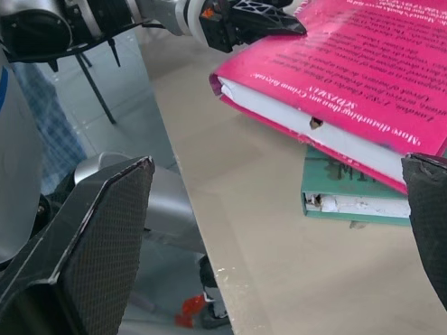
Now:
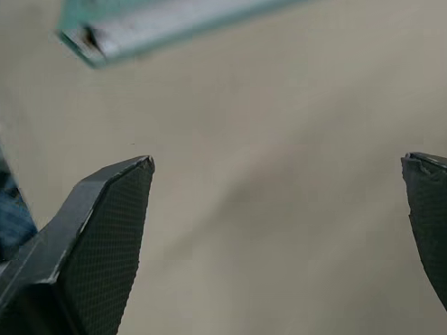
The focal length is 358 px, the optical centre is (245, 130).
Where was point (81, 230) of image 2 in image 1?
on the gripper
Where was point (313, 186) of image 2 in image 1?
out of view
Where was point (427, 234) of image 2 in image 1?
on the gripper
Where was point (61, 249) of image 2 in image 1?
on the gripper
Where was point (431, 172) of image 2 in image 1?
on the gripper
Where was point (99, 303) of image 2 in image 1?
on the gripper
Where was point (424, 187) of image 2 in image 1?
on the gripper
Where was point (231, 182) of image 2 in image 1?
out of view
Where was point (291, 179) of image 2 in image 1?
out of view
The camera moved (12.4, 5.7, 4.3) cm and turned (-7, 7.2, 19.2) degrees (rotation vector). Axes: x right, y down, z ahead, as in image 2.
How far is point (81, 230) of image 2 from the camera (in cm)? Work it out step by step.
In image 1: it moves with the camera, so can't triangulate
Depth by eye ≈ 6.2 cm
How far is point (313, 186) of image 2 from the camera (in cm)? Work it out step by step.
In image 1: out of view, so can't triangulate
Depth by eye ≈ 12.0 cm
